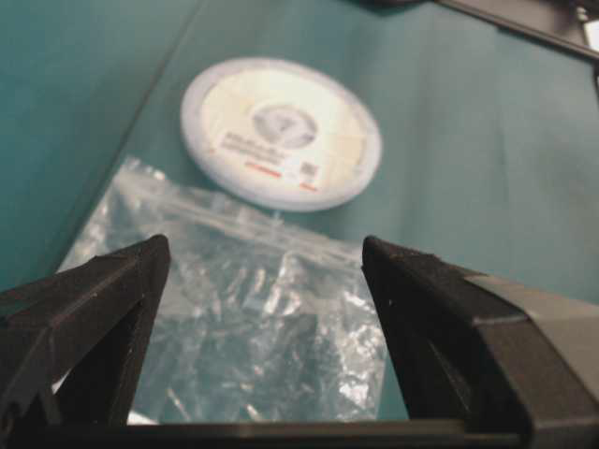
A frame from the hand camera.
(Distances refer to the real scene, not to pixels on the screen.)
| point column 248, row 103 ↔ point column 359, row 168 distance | 0.11 m |
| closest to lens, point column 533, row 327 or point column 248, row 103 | Point column 533, row 327 |
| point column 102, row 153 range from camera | 0.45 m |
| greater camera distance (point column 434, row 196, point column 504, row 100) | Point column 504, row 100 |
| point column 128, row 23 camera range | 0.55 m |
